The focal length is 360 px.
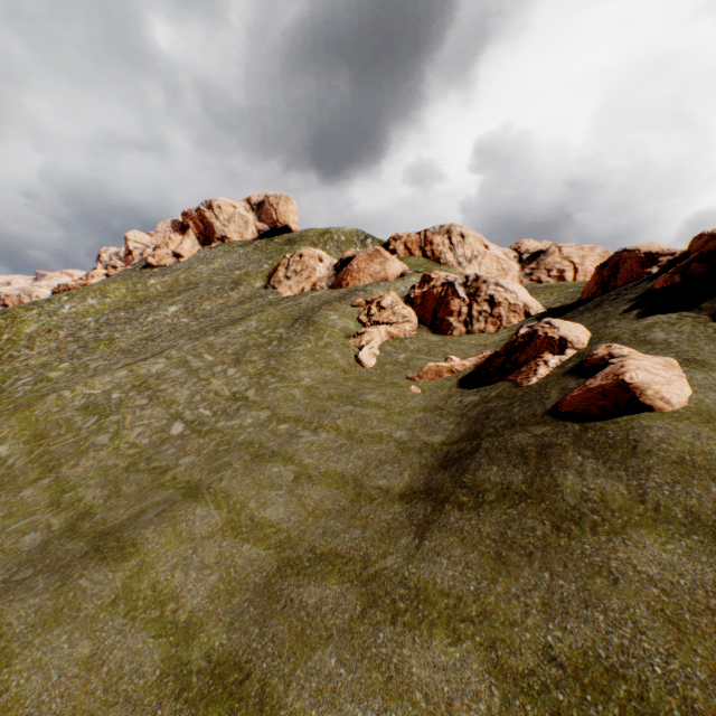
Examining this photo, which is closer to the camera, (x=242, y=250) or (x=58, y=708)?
(x=58, y=708)

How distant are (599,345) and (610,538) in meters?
9.87

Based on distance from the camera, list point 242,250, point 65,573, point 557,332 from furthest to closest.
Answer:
1. point 242,250
2. point 557,332
3. point 65,573

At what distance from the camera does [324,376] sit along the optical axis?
25.0m

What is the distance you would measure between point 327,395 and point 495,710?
57.1 ft

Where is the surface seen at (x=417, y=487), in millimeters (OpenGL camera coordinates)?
(1919, -4142, -11477)

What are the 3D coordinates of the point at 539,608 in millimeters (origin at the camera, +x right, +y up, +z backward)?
(3471, -4774, -6836)

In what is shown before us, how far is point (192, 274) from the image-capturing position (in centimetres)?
6412

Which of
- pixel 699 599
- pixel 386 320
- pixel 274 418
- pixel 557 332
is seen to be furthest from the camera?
pixel 386 320

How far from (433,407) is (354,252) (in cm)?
3603

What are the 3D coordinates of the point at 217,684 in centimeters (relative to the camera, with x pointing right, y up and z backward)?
(-281, -652, -716)

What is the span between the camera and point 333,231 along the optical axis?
74.3m

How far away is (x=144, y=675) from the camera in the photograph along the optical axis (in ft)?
25.1

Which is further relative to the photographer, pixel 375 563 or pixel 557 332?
pixel 557 332

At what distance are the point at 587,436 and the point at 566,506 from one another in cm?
249

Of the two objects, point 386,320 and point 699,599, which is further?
point 386,320

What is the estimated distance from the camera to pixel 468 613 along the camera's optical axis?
7.14 m

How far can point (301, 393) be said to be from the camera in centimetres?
2284

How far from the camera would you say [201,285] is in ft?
186

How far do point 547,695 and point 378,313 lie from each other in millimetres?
27949

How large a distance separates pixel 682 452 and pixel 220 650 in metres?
11.4

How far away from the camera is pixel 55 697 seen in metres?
7.38

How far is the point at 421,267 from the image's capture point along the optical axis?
55125 millimetres
